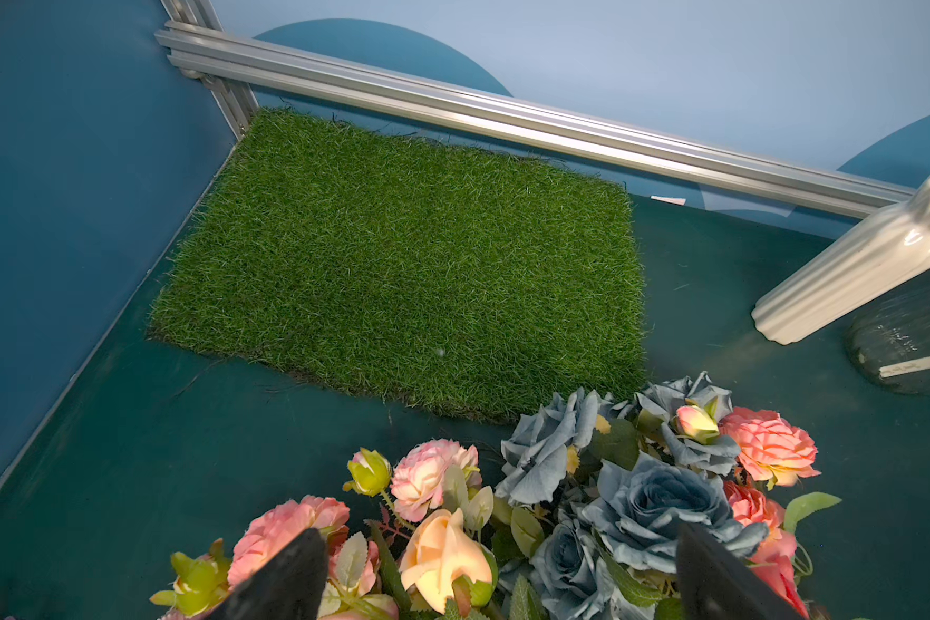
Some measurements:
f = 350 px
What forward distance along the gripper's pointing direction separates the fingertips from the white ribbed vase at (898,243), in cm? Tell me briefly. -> Roughly 21.5 cm.
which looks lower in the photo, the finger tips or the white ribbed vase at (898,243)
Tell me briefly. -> The finger tips are lower in the photo.
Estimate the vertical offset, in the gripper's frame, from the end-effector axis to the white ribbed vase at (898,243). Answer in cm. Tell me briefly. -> Just 2.1 cm up.
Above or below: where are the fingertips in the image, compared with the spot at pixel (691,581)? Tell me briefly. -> The fingertips appear above the spot at pixel (691,581) in the image.
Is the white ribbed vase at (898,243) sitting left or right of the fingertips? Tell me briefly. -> Should be right.
